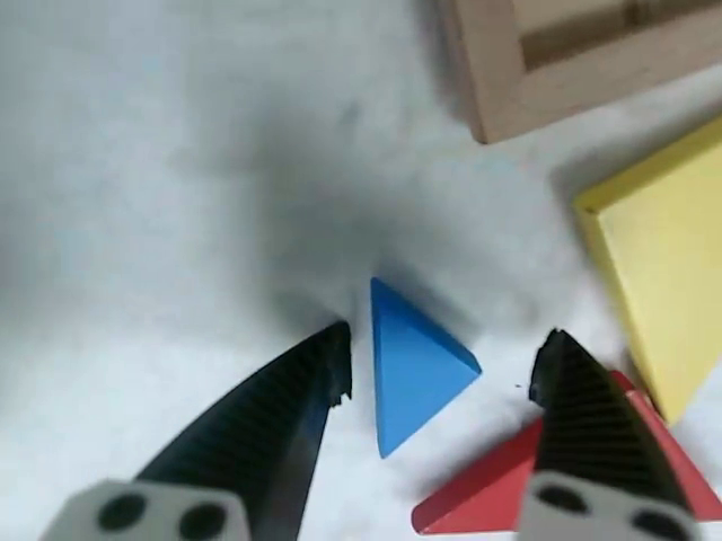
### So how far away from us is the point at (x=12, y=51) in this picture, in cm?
8.4 cm

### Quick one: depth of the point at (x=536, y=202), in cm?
11.1 cm

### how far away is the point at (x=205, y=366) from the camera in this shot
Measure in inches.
4.6 in

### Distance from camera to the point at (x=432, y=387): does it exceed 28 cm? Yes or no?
no

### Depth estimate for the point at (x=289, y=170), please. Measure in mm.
99 mm

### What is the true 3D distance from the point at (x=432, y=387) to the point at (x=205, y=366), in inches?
2.0 in

